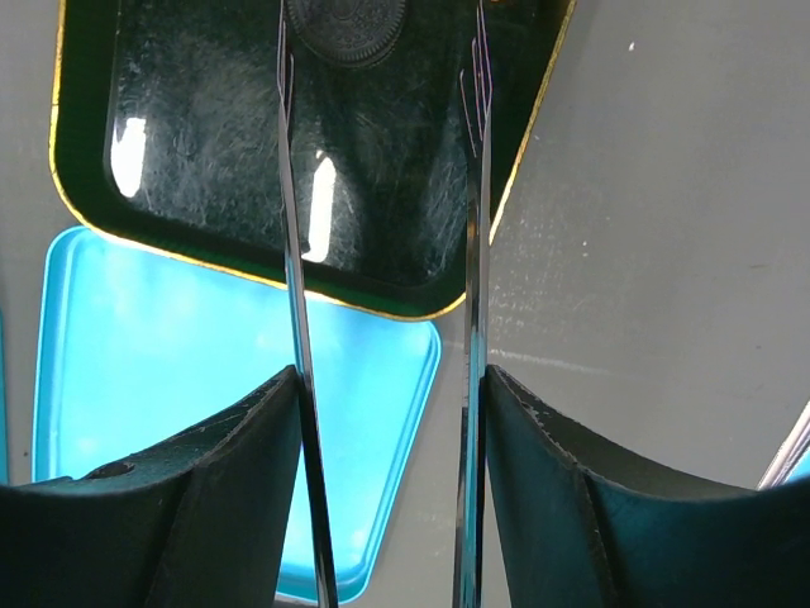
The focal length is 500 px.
Question: Because of the lid seen at (156, 342), which side of the frame is the safe lane, left or right?
a) right
b) left
Answer: a

Question: To group a napkin with the lid seen at (156, 342), which side of the photo, left or right, should it be placed on?
a) right
b) left
Answer: b

